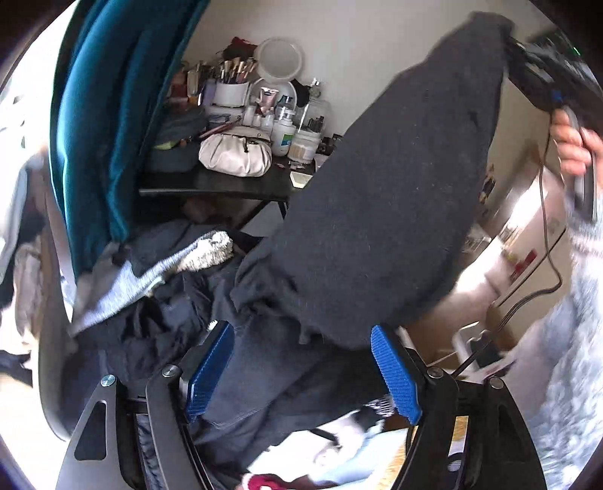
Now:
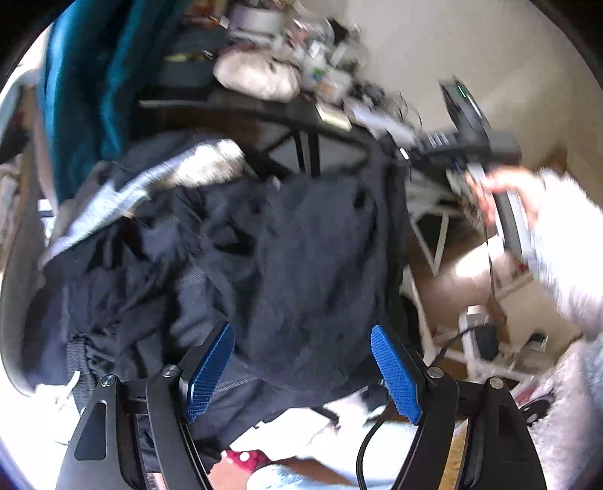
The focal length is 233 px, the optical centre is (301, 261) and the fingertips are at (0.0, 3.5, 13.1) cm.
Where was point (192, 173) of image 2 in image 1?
[195, 261]
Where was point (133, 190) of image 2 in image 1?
[152, 277]
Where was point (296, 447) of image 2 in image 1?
[304, 467]
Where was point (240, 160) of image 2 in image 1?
[229, 244]
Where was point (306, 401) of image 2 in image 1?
[304, 425]
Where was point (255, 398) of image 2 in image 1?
[264, 424]
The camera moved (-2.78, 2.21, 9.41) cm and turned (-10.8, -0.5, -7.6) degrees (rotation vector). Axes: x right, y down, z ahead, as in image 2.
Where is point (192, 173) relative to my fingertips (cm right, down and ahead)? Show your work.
Match in image 1: (195, 261)
Lens distortion: too large to triangulate
Depth ≈ 26.6 cm
Right of the camera ≈ -14.3 cm
Down from the camera ≈ -11.5 cm
From the fingertips = (right, down, depth) − fingertips = (-14.3, -11.5, 26.6) − (0.0, 3.5, 13.1) = (-14.3, -15.0, 13.5) cm
Between the fingers? no
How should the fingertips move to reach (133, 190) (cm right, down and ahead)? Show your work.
Match in image 1: (152, 277)
Lens distortion: too large to triangulate
Depth ≈ 23.2 cm
Right of the camera ≈ -21.6 cm
Down from the camera ≈ -9.2 cm
From the fingertips = (right, down, depth) − fingertips = (-21.6, -9.2, 23.2) − (0.0, 3.5, 13.1) = (-21.6, -12.7, 10.1) cm
Between the fingers? no
